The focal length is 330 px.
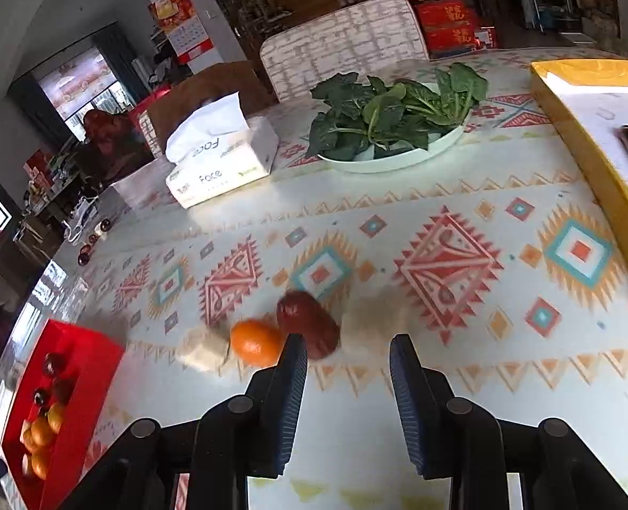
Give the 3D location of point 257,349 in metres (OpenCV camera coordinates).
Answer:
(-0.035, 0.056, 0.189)

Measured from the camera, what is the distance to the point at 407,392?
0.09m

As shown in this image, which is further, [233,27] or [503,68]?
[233,27]

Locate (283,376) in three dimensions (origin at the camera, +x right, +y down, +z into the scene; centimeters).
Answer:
(-0.9, 3.5, 9.1)

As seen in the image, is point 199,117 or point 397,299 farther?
point 199,117

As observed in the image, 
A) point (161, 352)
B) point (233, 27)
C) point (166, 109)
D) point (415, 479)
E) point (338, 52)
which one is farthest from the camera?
point (233, 27)

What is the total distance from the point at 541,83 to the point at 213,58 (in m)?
2.65

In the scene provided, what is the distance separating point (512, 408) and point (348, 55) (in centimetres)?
81.9

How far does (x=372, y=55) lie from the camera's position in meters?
0.70

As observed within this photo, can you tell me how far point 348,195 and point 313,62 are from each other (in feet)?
2.04

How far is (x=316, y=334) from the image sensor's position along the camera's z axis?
0.572 ft

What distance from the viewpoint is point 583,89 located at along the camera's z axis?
243mm

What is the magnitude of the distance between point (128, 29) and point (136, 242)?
7.67 m

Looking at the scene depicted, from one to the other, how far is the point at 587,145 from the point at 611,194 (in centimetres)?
4.8

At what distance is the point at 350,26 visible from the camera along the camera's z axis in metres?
0.66

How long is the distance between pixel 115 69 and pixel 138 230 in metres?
7.08

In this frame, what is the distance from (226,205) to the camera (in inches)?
15.38

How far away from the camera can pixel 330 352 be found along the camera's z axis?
0.19 meters

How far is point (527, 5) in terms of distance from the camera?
2099 millimetres

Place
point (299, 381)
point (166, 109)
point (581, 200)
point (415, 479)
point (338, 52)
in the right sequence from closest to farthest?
point (299, 381) → point (415, 479) → point (581, 200) → point (338, 52) → point (166, 109)

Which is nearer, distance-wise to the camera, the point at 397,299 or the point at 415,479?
the point at 415,479

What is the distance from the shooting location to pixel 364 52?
69.5cm

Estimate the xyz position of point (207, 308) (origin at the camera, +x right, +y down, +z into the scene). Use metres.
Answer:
(-0.095, 0.047, 0.278)
